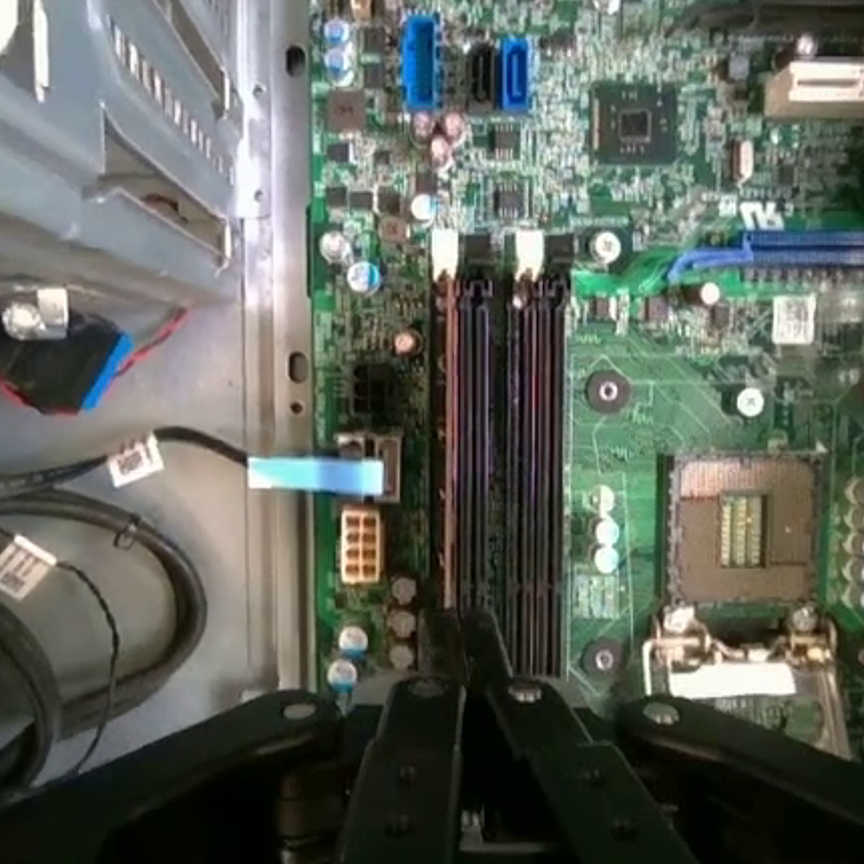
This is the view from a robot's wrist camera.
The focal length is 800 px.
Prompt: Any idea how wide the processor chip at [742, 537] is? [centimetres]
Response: Somewhere near 4.1 cm.

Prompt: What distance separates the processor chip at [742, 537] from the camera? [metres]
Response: The processor chip at [742, 537] sits about 0.219 m away.

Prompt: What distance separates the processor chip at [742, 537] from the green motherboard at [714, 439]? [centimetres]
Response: ~2.9 cm

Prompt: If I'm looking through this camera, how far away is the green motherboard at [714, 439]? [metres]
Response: About 0.218 m from the camera.

